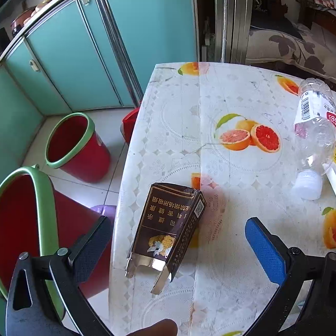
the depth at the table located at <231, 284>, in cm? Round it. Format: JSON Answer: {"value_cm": 11}
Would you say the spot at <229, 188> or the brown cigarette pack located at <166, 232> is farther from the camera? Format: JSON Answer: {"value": "spot at <229, 188>"}
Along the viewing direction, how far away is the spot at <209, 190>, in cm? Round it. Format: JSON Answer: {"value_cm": 15}
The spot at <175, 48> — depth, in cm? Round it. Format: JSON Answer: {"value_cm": 48}
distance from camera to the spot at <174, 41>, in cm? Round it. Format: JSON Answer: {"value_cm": 45}
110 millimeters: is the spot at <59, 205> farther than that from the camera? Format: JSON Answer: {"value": true}
